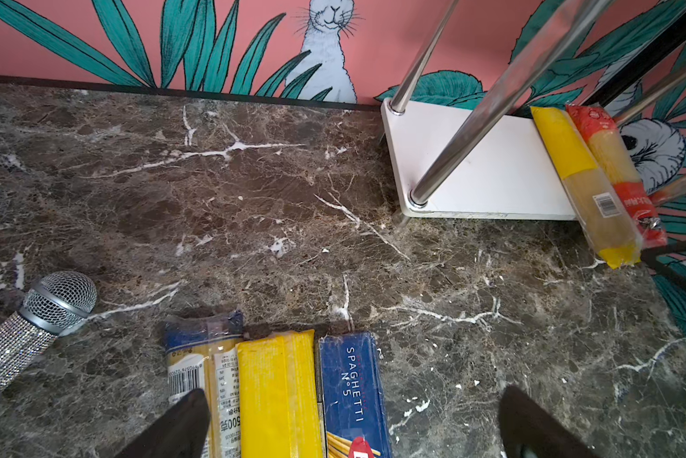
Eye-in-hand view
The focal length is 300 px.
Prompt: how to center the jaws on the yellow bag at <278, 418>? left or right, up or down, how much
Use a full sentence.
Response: Centering the claw on the yellow bag at <278, 418> means moving it 6.9 cm to the left and 19.1 cm down.

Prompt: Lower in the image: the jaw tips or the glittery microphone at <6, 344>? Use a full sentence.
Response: The jaw tips are lower in the image.

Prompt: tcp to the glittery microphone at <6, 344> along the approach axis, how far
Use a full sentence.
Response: Only counting the approach direction, the glittery microphone at <6, 344> is forward of the fingertip plane by 12.8 cm.

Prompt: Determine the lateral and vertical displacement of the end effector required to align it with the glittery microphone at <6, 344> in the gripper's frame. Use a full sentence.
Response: In the gripper's own frame, pointing the fingers straight at the glittery microphone at <6, 344> calls for a shift of 29.1 cm to the left and 10.4 cm down.

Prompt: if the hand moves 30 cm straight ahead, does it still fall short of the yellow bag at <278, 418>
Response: nope

